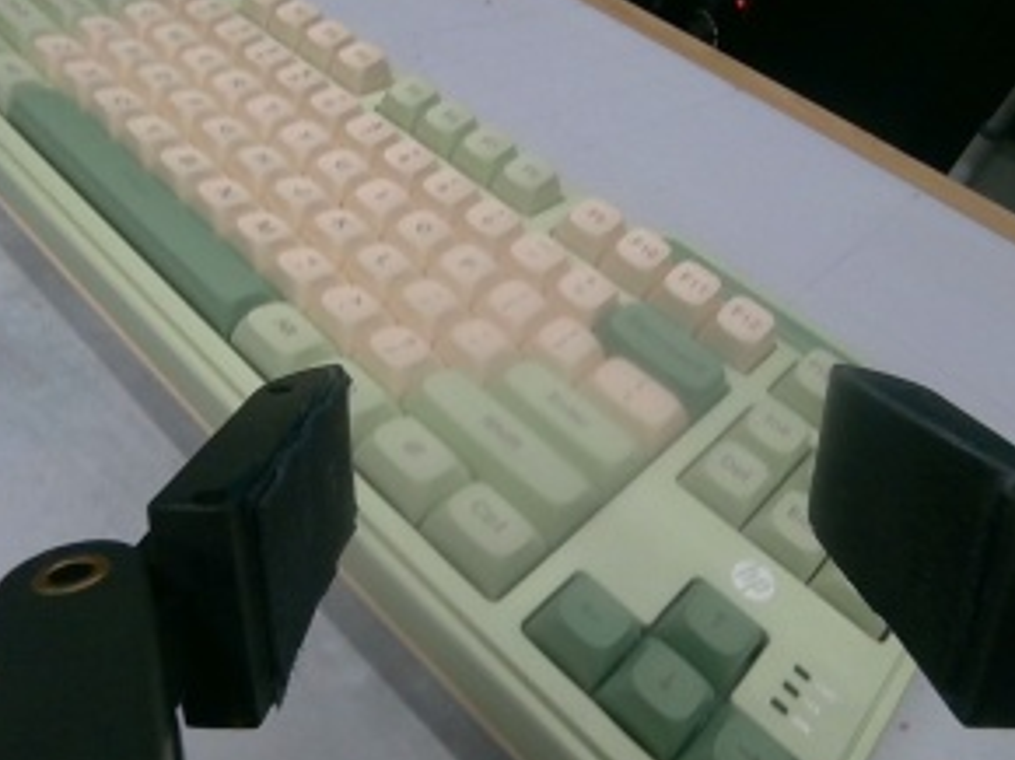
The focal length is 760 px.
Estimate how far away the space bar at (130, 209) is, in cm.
20.5
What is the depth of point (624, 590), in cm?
16.3
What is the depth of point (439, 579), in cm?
15.6
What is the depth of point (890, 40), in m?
1.55
